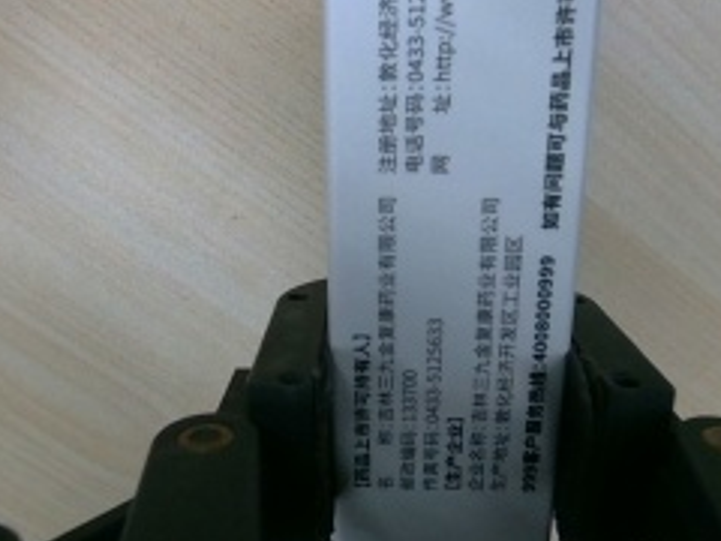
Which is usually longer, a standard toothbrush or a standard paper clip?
A toothbrush

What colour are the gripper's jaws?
Black

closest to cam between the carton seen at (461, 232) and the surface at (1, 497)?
the carton seen at (461, 232)

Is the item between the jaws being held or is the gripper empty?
It is being held

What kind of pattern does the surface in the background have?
Wood grain

